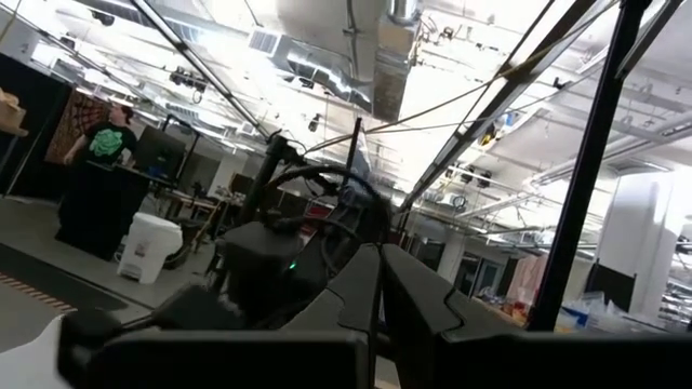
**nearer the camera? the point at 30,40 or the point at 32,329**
The point at 32,329.

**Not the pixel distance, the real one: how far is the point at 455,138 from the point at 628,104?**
158 centimeters.

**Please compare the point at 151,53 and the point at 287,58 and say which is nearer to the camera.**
The point at 287,58.

